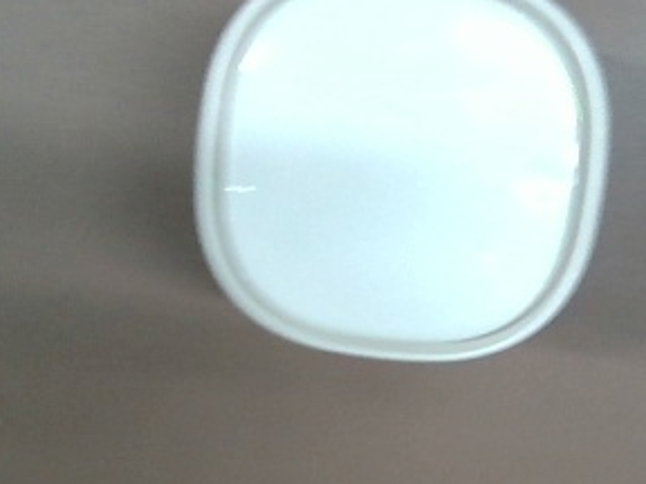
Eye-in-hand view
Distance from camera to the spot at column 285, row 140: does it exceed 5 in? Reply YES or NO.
YES.
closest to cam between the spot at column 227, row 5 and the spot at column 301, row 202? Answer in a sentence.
Of the spot at column 301, row 202 and the spot at column 227, row 5, the one nearer the lens is the spot at column 301, row 202.
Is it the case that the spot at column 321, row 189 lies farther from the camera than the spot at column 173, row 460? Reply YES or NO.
NO.
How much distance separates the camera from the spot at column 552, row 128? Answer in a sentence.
Looking through the camera, the spot at column 552, row 128 is about 10.4 in away.
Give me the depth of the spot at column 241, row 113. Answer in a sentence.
The camera is separated from the spot at column 241, row 113 by 10.9 in.
